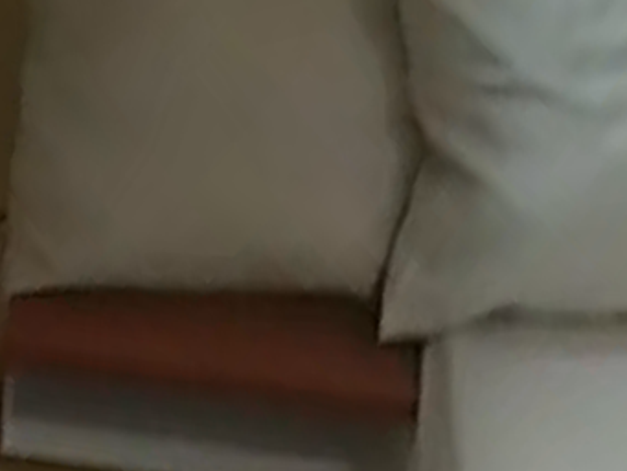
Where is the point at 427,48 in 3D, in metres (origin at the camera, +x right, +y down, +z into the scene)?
(0.079, -0.130, 1.039)

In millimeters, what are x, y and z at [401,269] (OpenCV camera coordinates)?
(60, 23, 1041)

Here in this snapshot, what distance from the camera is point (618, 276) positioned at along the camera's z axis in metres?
1.043

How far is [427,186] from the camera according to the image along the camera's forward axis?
1.068 m

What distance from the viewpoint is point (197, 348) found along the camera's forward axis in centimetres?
102.5

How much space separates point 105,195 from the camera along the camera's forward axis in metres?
0.979

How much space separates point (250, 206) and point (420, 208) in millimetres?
124

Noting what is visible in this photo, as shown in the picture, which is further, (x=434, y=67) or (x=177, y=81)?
(x=434, y=67)

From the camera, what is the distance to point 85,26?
89.3 cm

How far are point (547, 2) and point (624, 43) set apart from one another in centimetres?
5.6

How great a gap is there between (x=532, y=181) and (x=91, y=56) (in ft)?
0.983

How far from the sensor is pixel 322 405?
3.416ft

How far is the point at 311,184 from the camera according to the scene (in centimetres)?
104.0

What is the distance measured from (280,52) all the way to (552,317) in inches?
10.31

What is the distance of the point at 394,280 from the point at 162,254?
162 mm

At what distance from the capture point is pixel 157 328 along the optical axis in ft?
3.345

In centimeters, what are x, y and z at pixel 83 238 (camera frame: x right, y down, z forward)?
(-15.6, 0.2, 99.2)

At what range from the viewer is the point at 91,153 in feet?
3.138

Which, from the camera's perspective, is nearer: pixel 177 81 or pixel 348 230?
pixel 177 81

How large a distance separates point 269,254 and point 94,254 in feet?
0.428
